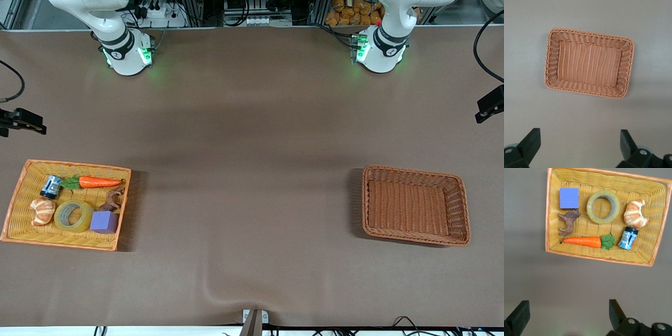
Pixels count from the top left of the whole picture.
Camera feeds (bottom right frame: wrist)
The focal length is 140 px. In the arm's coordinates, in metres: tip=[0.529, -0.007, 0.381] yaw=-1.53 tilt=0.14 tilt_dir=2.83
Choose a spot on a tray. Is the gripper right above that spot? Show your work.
Tray: pixel (662, 227)
Spot straight below the gripper: (579, 245)
Offset right in the picture ≈ 0.278 m
Offset up in the picture ≈ 0.069 m
Picture right, in the arm's axes = (cos(yaw), sin(yaw)) = (cos(-1.53), sin(-1.53)) = (0.041, -0.999)
Picture up, in the arm's axes = (-sin(yaw), cos(yaw)) = (0.999, 0.041)
Move = offset right * picture right + offset up * picture up = 0.278 * (0.041, -0.999) + 0.069 * (0.999, 0.041) = (0.080, -0.275) m
New position = tip + move = (0.529, -0.007) + (0.080, -0.275) = (0.609, -0.282) m
Length of the move = sqrt(0.080^2 + (-0.275)^2) = 0.286 m
Lined up (within 0.02 m)? 0.286 >= 0.02, so no
